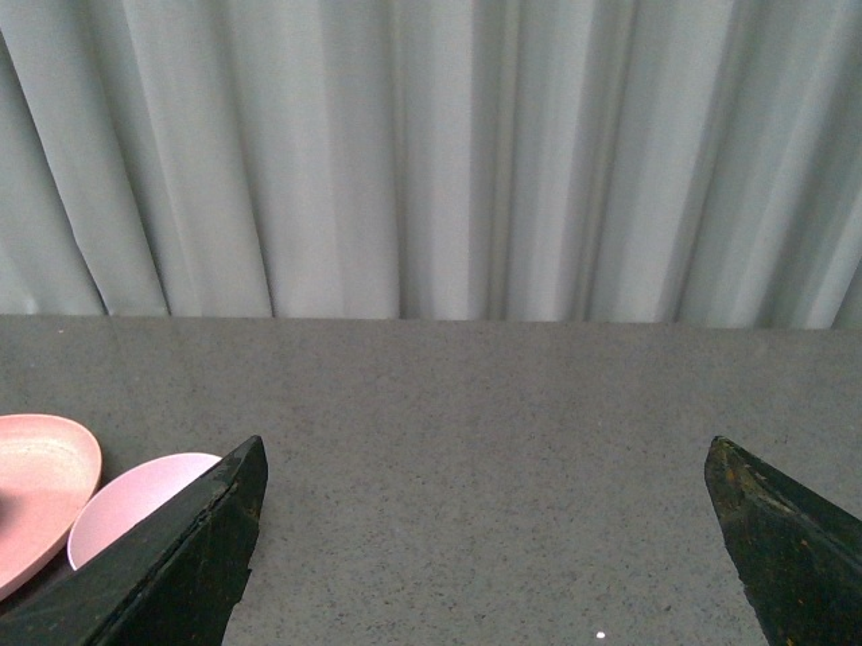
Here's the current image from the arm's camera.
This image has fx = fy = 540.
**Work out how far left or right the pink plate located at (144, 487) is from the claw. Roughly is fine.**
238 mm left

**After going 100 mm forward, am I still short of the pink plate located at (144, 487)? (yes/no)**
Yes

